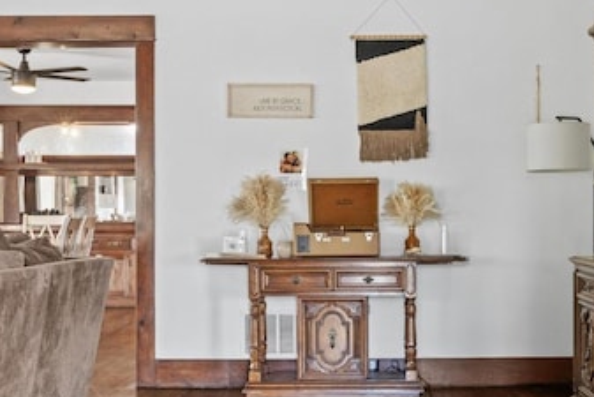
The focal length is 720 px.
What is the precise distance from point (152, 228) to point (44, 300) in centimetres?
184

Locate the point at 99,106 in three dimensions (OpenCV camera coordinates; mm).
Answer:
(-2464, -1145, 9294)

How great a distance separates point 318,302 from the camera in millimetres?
4284

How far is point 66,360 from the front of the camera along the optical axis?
3300 millimetres

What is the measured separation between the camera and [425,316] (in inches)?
182

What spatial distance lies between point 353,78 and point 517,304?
71.6 inches

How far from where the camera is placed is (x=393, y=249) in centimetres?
463

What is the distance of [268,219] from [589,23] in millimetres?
2448

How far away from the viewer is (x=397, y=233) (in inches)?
182

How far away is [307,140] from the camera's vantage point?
4.72m

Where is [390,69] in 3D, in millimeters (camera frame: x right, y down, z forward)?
(613, -837, 4679)

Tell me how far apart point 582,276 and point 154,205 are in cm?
271

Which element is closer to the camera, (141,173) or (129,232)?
(141,173)

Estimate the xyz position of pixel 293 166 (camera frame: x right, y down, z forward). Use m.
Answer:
(-0.02, -0.21, 4.72)

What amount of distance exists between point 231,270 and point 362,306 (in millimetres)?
962

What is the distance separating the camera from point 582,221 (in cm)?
455

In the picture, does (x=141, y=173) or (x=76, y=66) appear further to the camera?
(x=76, y=66)

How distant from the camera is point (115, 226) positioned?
910 cm

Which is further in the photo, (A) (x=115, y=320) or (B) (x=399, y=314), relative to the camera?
(A) (x=115, y=320)

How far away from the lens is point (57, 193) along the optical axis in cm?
972

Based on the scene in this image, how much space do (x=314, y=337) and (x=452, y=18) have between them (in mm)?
2241
